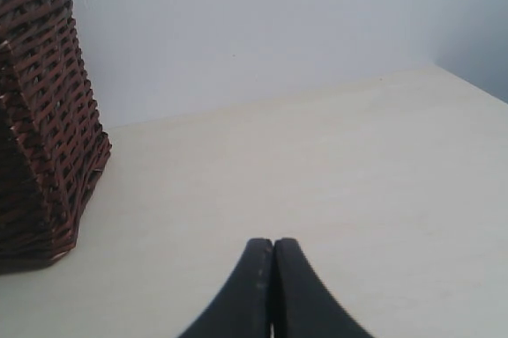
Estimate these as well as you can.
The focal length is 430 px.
Input: How far would my fingertips travel in a straight line to get to the basket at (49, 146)? Round it.
Output: 0.32 m.
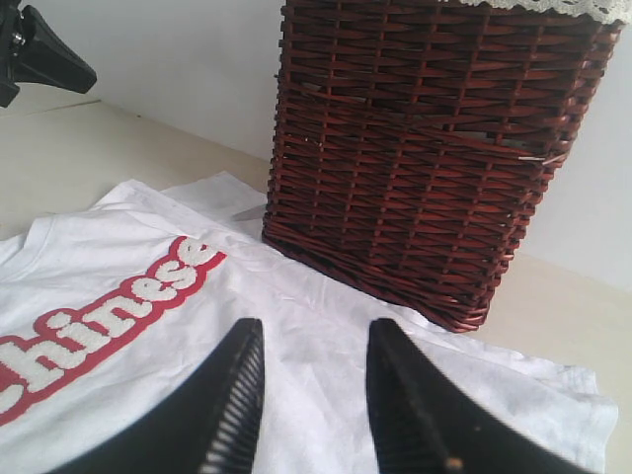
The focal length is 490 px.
Input: How far would my fingertips travel in a straight line to get to the basket at (429, 114)? Round it.
Output: 0.35 m.
